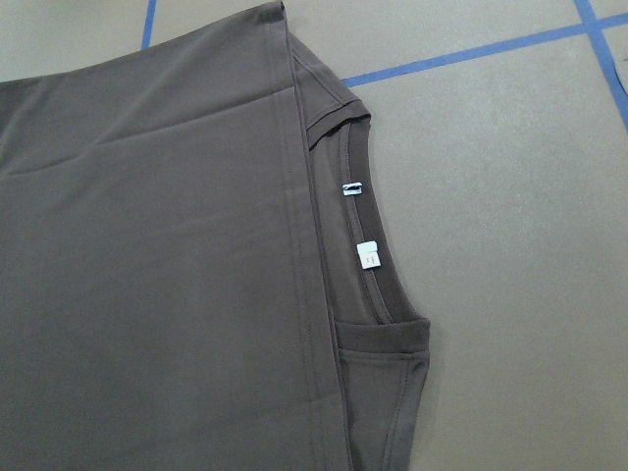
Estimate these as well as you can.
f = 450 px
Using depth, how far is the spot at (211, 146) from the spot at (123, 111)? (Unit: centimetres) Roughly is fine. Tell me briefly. Roughly 12 cm in a straight line.
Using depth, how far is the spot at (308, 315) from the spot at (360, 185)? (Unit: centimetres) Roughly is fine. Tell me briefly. Roughly 10 cm in a straight line.
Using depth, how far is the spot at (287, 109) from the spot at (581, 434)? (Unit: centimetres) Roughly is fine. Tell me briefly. Roughly 30 cm in a straight line.
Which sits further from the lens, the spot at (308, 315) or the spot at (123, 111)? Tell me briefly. The spot at (123, 111), by depth.
